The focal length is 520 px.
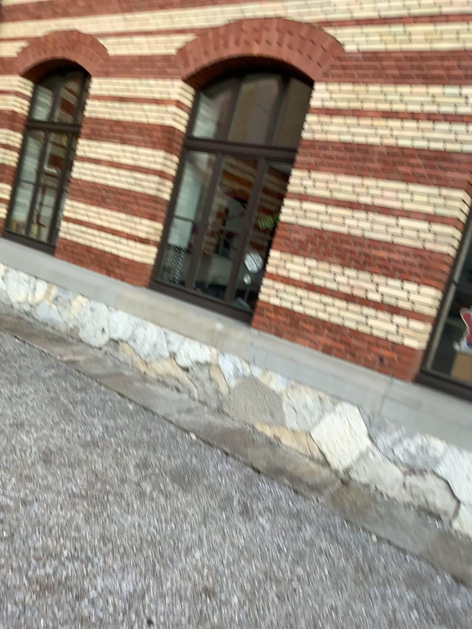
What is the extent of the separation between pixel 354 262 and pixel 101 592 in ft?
10.4

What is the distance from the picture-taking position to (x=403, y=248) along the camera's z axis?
14.0ft

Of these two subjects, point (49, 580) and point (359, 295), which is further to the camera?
point (359, 295)

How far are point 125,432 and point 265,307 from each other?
5.64 feet

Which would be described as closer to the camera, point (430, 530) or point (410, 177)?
point (430, 530)

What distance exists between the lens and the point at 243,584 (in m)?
2.70

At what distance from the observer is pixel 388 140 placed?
4.41 m

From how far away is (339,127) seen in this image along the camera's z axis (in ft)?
15.4

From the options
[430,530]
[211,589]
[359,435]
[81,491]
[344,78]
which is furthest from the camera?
[344,78]

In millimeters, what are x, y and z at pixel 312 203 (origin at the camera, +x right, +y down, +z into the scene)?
(709, -956, 4809)

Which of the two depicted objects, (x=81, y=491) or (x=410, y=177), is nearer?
(x=81, y=491)

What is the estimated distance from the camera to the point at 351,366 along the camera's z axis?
175 inches

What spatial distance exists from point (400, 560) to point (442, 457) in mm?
868

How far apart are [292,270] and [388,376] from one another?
4.24ft

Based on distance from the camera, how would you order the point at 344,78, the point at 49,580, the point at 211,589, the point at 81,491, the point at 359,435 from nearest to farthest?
the point at 49,580 < the point at 211,589 < the point at 81,491 < the point at 359,435 < the point at 344,78

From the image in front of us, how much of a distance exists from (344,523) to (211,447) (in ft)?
4.21

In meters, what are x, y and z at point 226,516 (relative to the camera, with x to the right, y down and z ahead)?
(-0.06, 1.35, 3.38)

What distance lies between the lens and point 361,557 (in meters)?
3.27

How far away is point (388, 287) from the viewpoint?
14.2 feet

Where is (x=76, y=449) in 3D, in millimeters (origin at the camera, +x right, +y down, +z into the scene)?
(-1141, 1019, 3744)

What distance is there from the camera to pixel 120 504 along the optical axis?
3178mm

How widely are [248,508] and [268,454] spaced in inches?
37.8

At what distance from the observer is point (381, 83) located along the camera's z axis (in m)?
4.48
